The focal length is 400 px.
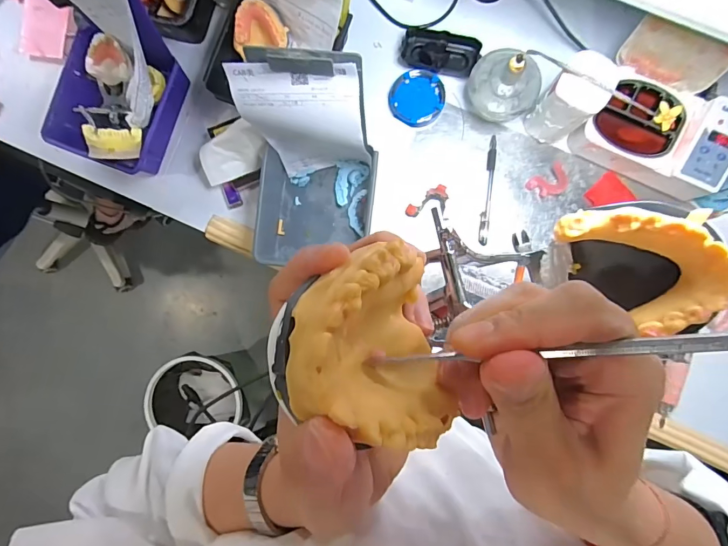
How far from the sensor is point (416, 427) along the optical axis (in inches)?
5.15

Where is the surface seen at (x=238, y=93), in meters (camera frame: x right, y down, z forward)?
(-0.142, -0.202, 0.458)

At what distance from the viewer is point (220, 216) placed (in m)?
0.620

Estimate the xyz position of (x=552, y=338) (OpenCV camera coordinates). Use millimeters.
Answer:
(60, 21, 130)

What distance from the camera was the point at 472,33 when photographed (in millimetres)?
617

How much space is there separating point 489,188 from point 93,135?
21.72 inches

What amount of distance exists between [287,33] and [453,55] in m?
0.241

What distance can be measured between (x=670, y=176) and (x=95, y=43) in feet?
2.611

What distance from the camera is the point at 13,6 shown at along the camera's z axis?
63.2 centimetres

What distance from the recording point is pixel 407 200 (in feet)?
1.941

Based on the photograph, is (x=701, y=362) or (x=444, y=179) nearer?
(x=444, y=179)

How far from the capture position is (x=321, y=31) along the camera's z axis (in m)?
0.533

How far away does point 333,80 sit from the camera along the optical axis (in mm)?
434

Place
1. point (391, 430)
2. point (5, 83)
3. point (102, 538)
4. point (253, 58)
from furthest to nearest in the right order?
1. point (5, 83)
2. point (253, 58)
3. point (102, 538)
4. point (391, 430)

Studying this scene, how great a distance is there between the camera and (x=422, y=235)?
595 mm

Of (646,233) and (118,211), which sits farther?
(118,211)

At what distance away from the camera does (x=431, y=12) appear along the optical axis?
615 mm

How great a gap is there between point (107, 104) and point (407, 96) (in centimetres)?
44.5

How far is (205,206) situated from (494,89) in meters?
0.449

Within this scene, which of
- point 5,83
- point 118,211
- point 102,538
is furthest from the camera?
point 118,211

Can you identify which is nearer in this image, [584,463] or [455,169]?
[584,463]

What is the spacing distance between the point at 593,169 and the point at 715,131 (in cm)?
13.4

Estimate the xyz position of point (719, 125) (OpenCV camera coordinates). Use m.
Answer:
(0.445, -0.184, 0.518)
